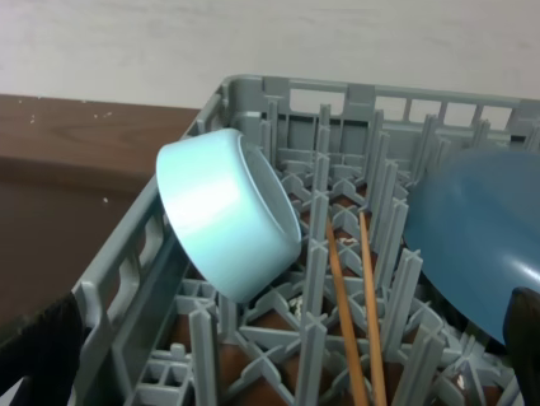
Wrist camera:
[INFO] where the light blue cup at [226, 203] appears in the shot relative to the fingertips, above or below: Above.
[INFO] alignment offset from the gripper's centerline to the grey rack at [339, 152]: 50mm right, 106mm down.
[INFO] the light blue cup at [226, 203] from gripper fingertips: 142mm.
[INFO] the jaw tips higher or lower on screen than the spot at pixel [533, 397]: Higher.
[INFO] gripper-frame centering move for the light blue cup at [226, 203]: 39mm left, 39mm down.
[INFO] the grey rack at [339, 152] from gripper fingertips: 399mm.
